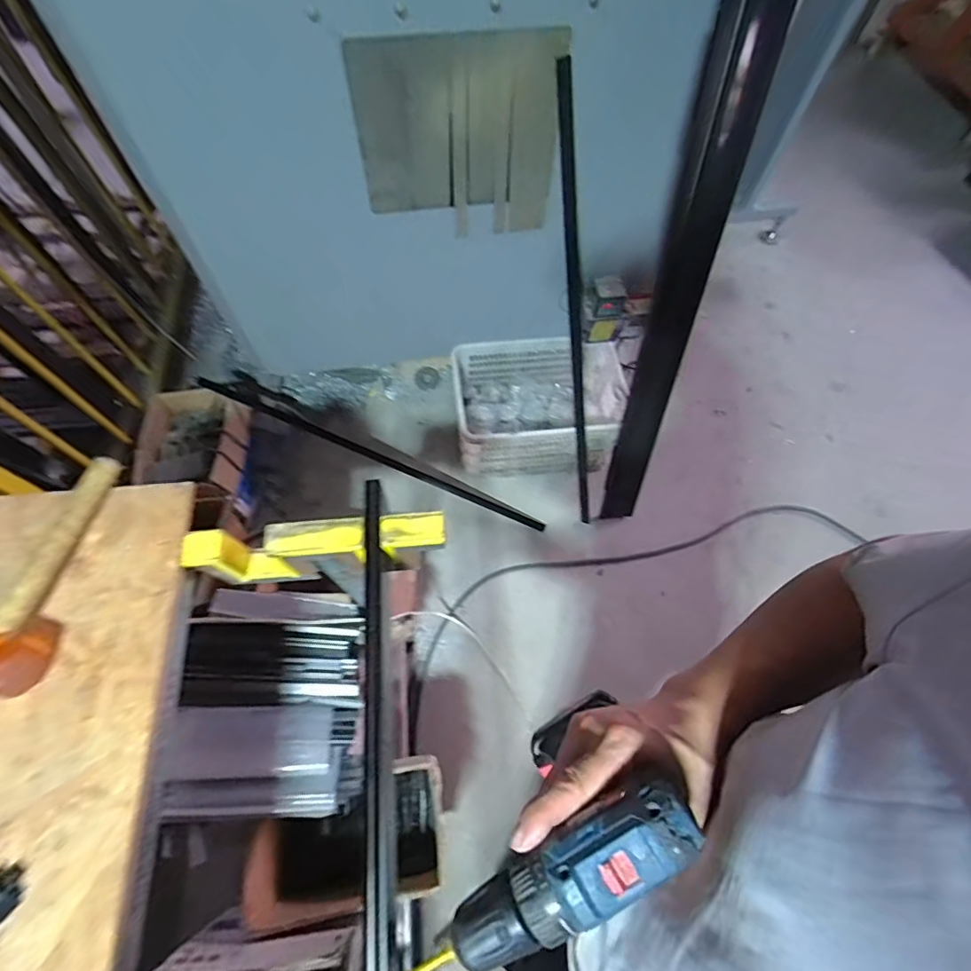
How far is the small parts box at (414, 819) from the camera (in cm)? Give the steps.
Opposite edges: (416, 755), (423, 898)
True size: about 28.8 cm
Apparent size = sqrt((423 - 416)^2 + (898 - 755)^2) = 143 px
Focal length: about 500 px
Depth = focal length * true size / apparent size = 500 * 28.8 / 143 = 100.7 cm
